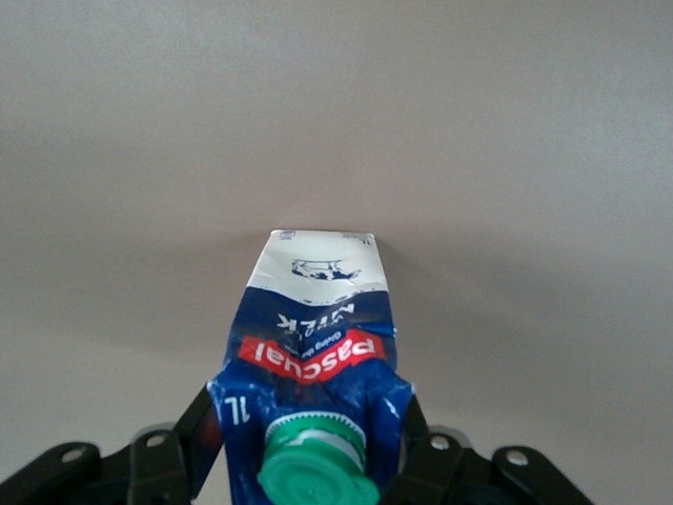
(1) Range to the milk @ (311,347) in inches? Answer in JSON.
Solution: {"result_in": 6.1}
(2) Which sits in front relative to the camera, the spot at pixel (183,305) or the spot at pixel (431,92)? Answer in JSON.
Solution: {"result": "spot at pixel (431,92)"}
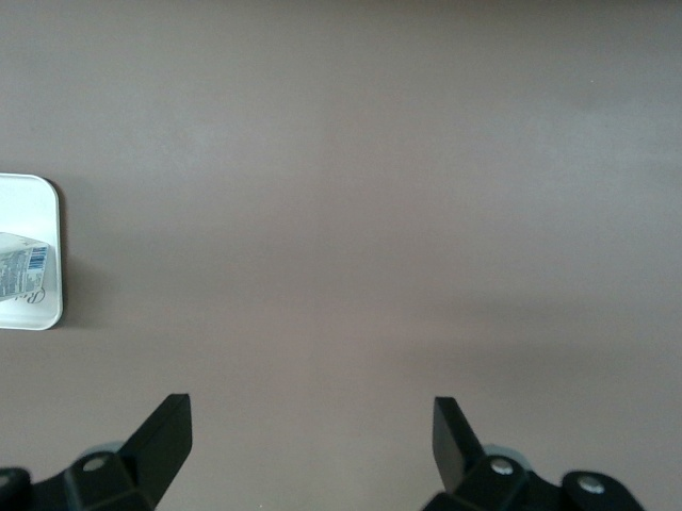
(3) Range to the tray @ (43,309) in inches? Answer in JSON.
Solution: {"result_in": 22.9}
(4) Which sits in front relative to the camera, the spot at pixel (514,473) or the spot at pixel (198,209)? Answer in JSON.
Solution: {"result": "spot at pixel (514,473)"}
